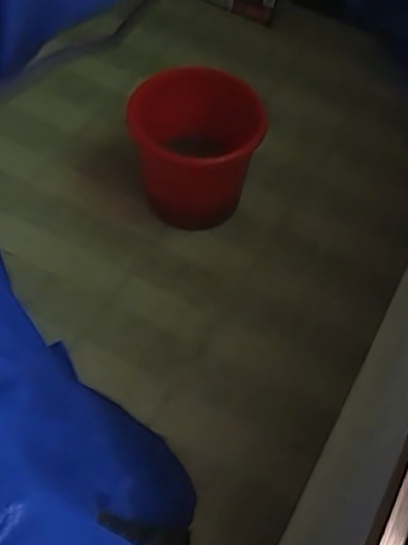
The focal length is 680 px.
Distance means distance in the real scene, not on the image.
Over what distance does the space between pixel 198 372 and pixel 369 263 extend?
47.9 cm

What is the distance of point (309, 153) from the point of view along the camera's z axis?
1734mm

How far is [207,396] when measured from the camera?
1464 mm

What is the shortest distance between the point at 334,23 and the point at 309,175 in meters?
0.633

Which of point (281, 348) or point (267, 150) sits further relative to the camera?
point (267, 150)

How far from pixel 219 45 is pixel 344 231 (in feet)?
2.273

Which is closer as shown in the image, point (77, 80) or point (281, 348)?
point (281, 348)

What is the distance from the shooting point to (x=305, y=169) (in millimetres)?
1722

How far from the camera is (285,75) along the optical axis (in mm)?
1820

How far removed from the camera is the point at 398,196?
5.381ft

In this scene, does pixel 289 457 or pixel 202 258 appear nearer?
pixel 289 457

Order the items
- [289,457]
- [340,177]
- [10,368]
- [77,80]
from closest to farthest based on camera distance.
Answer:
[10,368] < [289,457] < [340,177] < [77,80]

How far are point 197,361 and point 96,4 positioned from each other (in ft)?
4.246

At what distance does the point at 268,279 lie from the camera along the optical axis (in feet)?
5.248

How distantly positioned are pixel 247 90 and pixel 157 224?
38.4 centimetres

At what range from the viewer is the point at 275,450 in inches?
55.32

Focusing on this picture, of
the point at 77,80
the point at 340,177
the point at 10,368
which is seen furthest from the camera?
the point at 77,80

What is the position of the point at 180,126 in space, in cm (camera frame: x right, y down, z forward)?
(-4.9, -30.6, 143.3)

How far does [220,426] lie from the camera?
1439 mm

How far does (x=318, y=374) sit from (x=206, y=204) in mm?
509

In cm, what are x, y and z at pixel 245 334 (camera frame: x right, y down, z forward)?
(9.4, 13.8, 152.1)

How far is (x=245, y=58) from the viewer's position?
6.159ft

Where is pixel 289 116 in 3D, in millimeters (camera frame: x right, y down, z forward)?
(224, -408, 1775)
